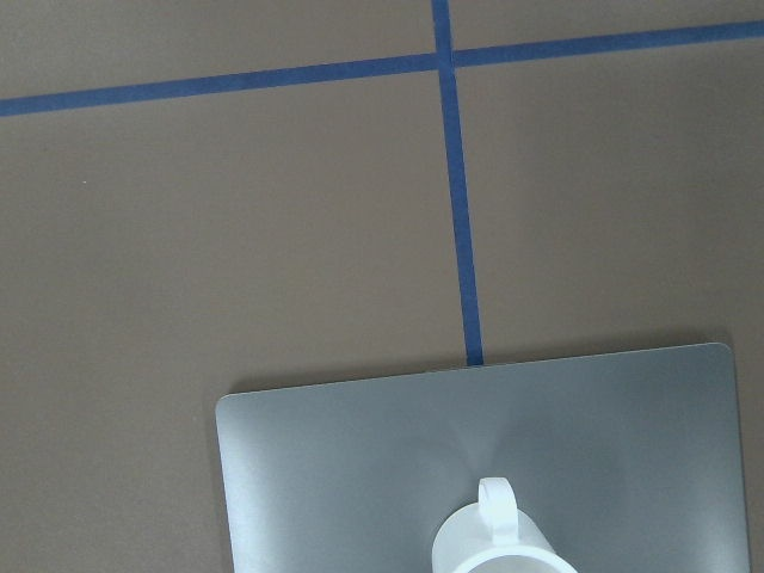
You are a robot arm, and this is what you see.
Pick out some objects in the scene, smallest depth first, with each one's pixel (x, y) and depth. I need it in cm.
- white mug: [491, 534], 27.7 cm
- gray laptop: [626, 462], 33.3 cm

